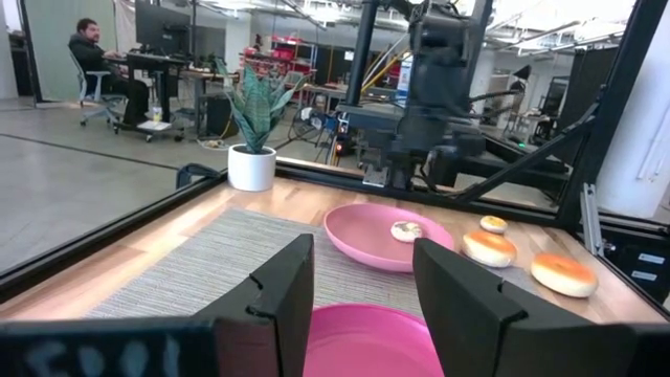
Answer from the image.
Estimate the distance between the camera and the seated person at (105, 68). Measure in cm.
The seated person at (105, 68) sits about 356.1 centimetres away.
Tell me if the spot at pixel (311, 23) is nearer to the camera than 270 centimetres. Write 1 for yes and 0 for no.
0
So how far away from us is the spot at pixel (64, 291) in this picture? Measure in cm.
The camera is 35.1 centimetres from the spot at pixel (64, 291).
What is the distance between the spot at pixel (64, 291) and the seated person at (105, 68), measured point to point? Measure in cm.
Approximately 413.4 centimetres.
